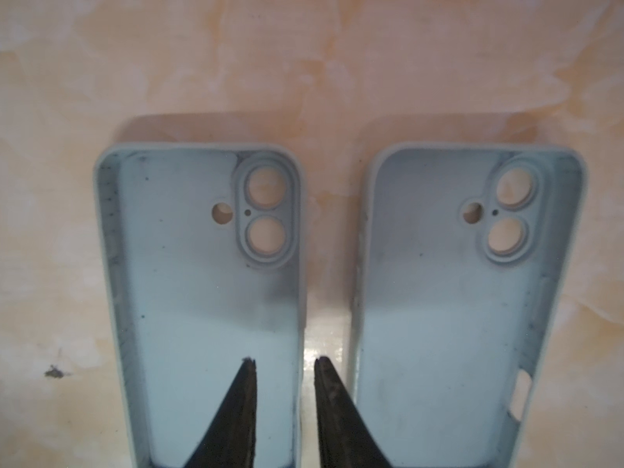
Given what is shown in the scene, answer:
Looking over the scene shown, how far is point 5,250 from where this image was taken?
0.09 meters

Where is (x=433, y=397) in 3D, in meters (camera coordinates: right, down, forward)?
(0.054, 0.069, 0.128)

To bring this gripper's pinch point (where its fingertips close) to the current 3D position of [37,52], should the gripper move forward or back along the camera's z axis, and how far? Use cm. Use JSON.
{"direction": "back", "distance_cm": 1.9}

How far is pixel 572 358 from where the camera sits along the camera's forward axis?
13.3cm

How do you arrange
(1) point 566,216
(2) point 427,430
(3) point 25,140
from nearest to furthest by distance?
(3) point 25,140 → (1) point 566,216 → (2) point 427,430

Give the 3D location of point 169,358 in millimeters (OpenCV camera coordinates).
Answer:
(-62, 51, 110)

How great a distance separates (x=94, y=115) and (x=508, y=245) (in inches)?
6.39

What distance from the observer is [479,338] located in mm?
122

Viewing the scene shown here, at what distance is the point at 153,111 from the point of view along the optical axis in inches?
3.39

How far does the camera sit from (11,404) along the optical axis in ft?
0.35

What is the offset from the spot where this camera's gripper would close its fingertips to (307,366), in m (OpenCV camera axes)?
(0.009, 0.008, 0.023)

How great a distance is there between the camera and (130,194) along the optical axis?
0.09 metres

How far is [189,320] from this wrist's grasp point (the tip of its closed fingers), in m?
0.04

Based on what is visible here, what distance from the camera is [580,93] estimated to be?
4.06 inches

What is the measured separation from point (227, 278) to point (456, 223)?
0.09 m

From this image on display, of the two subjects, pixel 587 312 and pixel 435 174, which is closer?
pixel 435 174

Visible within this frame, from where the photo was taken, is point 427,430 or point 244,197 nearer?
point 244,197

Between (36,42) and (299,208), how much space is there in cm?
10.5

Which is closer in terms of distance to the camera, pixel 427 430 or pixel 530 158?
pixel 530 158

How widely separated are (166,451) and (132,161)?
126 mm

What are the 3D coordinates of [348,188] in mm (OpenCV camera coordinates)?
(13, -16, 101)

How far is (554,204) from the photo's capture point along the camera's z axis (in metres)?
0.11

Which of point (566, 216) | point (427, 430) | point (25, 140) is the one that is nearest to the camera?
point (25, 140)

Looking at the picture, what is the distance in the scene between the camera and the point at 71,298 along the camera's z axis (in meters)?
0.10

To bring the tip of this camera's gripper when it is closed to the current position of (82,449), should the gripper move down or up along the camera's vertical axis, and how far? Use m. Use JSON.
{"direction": "down", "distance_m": 0.050}

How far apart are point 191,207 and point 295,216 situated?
4.0cm

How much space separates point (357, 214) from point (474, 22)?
0.236 feet
